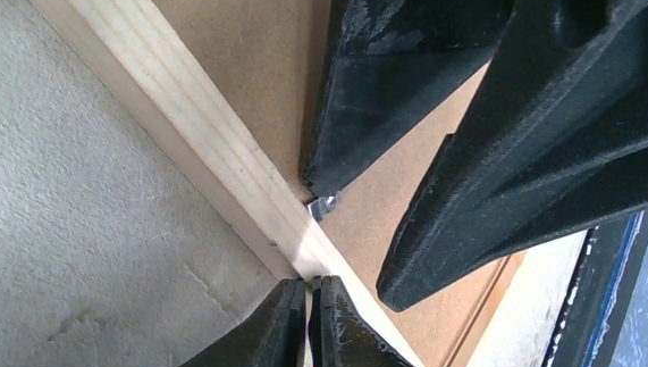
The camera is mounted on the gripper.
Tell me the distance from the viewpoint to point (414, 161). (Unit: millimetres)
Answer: 190 millimetres
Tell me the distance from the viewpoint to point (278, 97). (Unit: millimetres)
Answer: 144 millimetres
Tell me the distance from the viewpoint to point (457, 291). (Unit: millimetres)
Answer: 217 millimetres
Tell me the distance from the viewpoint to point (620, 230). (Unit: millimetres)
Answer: 376 millimetres
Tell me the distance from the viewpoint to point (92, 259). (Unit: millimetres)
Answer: 122 millimetres
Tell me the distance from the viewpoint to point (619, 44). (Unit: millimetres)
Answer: 83 millimetres
